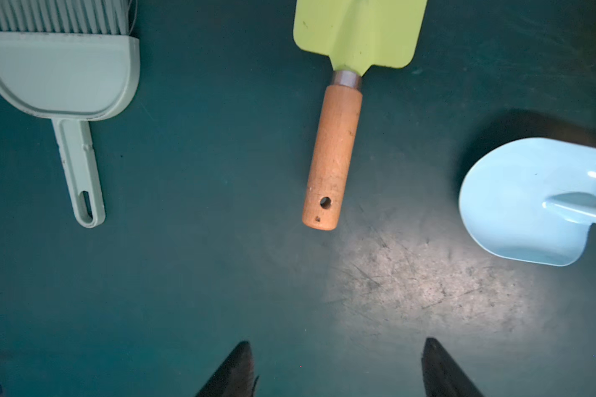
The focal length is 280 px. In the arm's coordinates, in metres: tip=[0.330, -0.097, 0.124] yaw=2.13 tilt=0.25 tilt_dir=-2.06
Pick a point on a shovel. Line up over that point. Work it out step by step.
Shovel: at (534, 190)
Going straight down, the gripper lands at: (357, 209)
Offset right in the image ≈ 0.111 m
Offset up in the image ≈ 0.020 m
Image right, in the arm's axes = (cos(yaw), sin(yaw)) = (cos(2.13), sin(2.13)) = (-0.531, 0.848)
Image up, in the arm's axes = (-sin(yaw), cos(yaw)) = (-0.848, -0.531)
Move = offset right × image right + offset up × image up = 0.111 × (-0.531, 0.848) + 0.020 × (-0.848, -0.531) = (-0.076, 0.084) m
Target = tip + move = (0.330, -0.097) + (-0.076, 0.084) = (0.254, -0.013) m
Distance to move = √((-0.076)² + 0.084²) = 0.113 m
Lined up already (within 0.02 m)? 0.113 ≥ 0.02, so no
